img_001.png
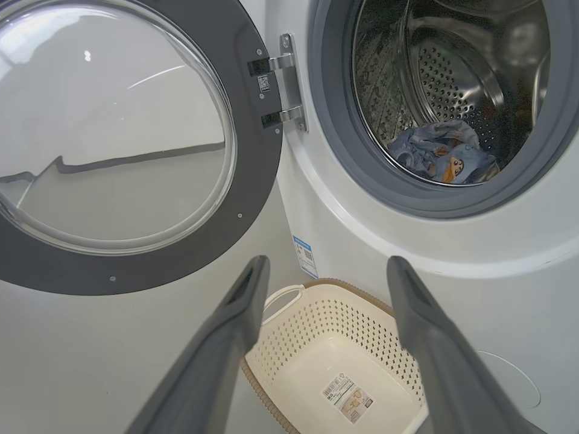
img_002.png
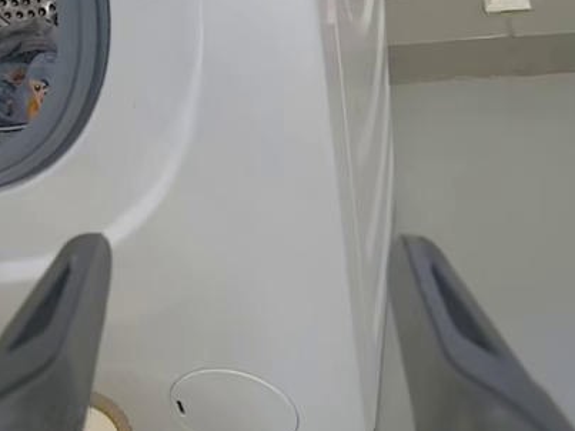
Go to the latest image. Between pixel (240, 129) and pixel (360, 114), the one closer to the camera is pixel (240, 129).
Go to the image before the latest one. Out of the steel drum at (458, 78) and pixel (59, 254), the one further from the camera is the steel drum at (458, 78).
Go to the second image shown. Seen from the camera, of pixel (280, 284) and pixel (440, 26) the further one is pixel (440, 26).
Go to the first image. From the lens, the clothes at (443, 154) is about 19.6 inches away.
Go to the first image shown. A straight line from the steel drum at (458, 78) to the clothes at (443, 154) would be 6.7 inches long.
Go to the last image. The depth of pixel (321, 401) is 21.0 inches.
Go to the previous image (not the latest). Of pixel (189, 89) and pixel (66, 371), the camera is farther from pixel (66, 371).
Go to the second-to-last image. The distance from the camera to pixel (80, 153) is 13.8 inches.
